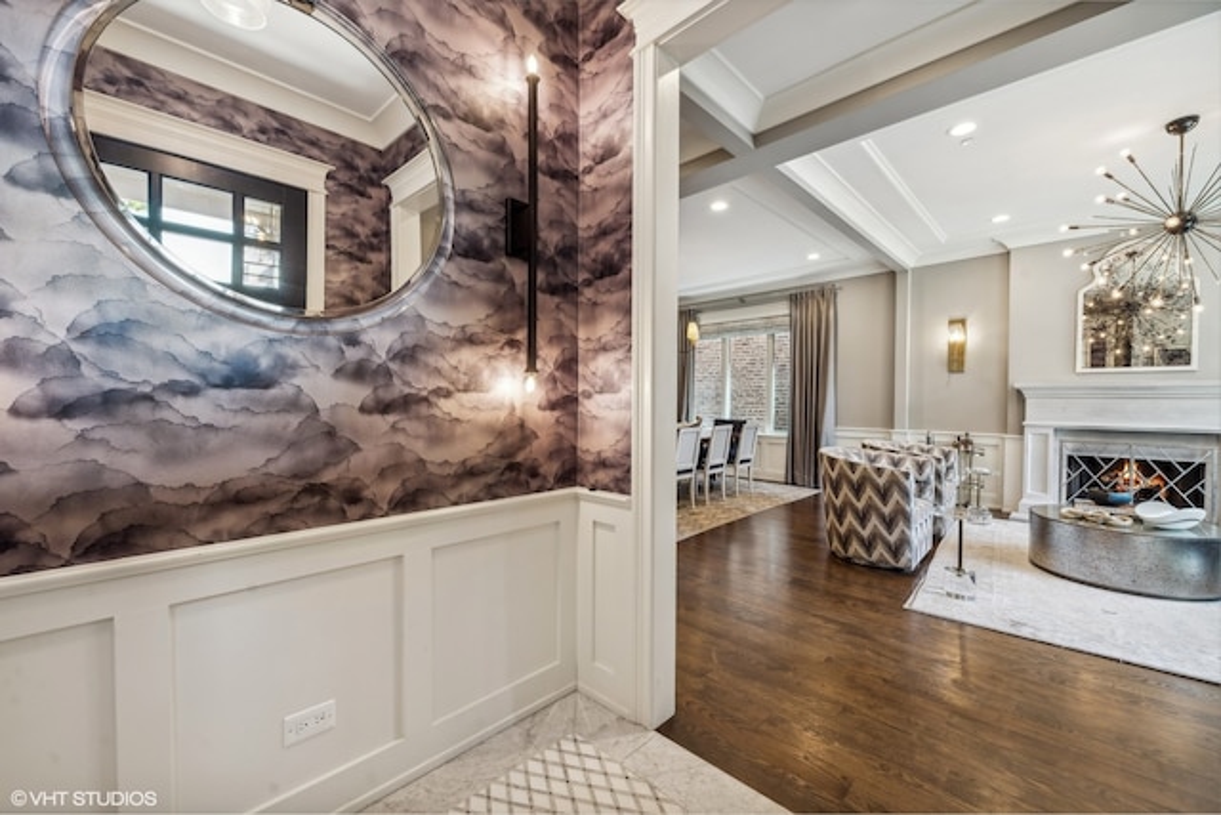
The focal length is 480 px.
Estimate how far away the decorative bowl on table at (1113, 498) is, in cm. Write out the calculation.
Opposite edges: (1087, 495), (1133, 500)
Real size ≈ 35.3 cm
Size in the image = √((1133 - 1087)² + (500 - 495)²) = 46 px
Distance = focal length · real size / size in the image = 480 · 35.3 / 46 = 368.3 cm
